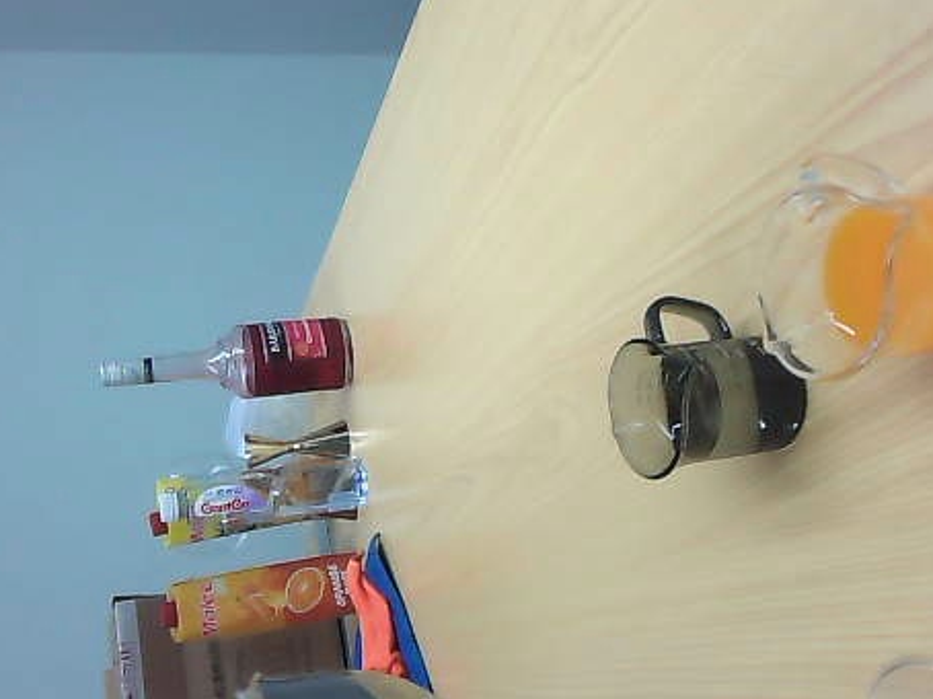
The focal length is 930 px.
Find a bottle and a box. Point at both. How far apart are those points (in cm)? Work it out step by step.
Bottle: at (286, 354), depth ≈ 111.2 cm
Box: at (173, 691), depth ≈ 125.1 cm
Difference in the image plane ≈ 47.9 cm
Depth difference = 125.1 - 111.2 = 13.9 cm
Straight-line distance = √(difference in the image plane² + depth difference²) = √(47.9² + 13.9²) = 49.9 cm
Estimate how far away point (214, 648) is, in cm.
128.3
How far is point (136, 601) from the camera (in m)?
1.277
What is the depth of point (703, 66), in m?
0.428
